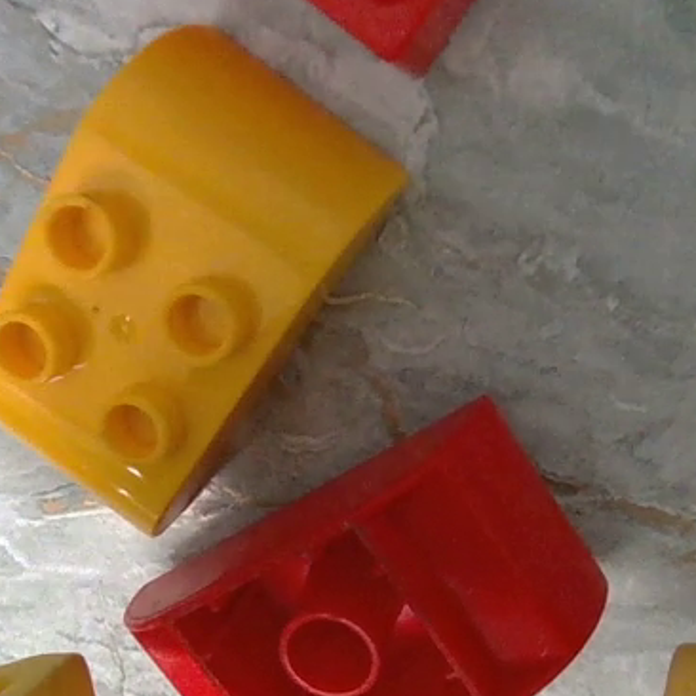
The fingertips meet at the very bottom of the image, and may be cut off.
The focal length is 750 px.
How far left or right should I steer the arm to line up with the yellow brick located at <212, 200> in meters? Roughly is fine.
0.02 m left
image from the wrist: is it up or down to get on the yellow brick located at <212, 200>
up
